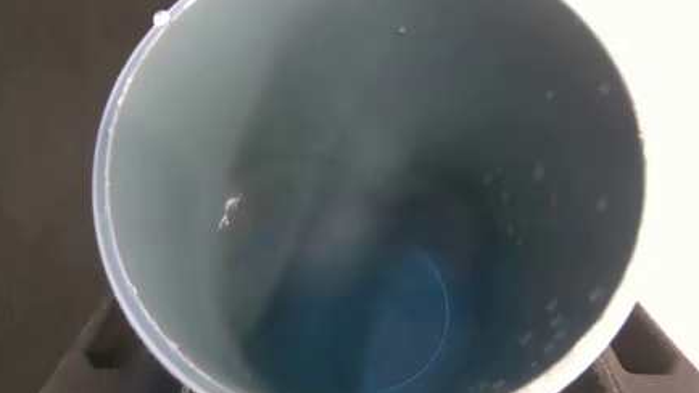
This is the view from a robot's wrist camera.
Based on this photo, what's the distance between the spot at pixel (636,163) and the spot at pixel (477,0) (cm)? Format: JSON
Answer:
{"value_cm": 3.7}
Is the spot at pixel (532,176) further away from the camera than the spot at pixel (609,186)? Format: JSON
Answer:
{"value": true}
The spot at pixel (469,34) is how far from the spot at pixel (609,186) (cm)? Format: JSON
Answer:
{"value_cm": 3.5}
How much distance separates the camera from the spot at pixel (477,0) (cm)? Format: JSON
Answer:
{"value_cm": 8.9}
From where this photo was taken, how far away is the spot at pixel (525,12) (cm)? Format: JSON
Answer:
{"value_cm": 8.6}
